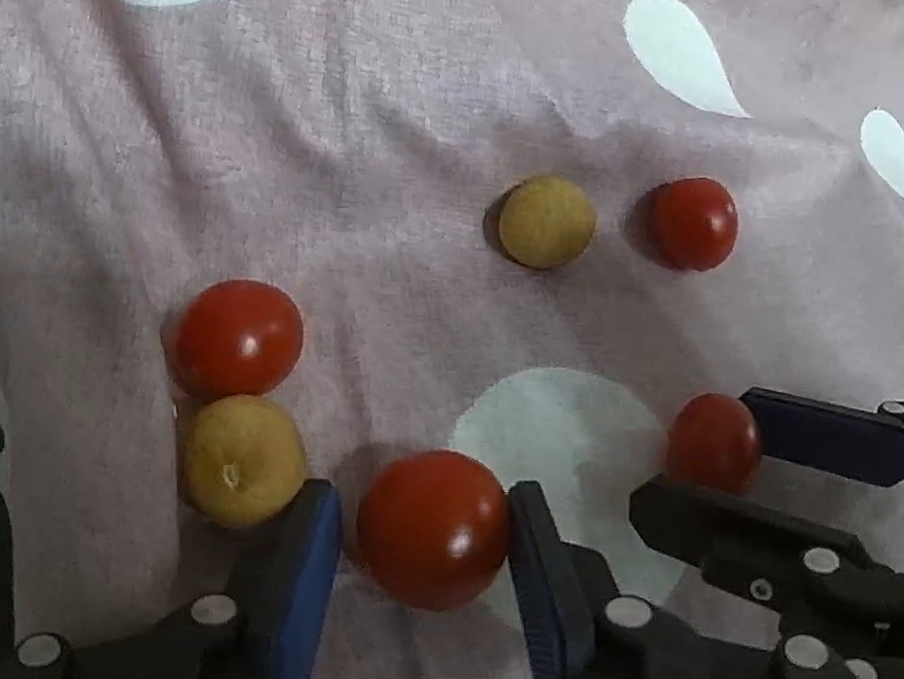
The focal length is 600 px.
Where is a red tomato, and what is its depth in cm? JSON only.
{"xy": [434, 514], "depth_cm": 10.5}
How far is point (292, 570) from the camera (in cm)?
8.7
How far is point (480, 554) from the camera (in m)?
0.105
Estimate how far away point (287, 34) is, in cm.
12.3
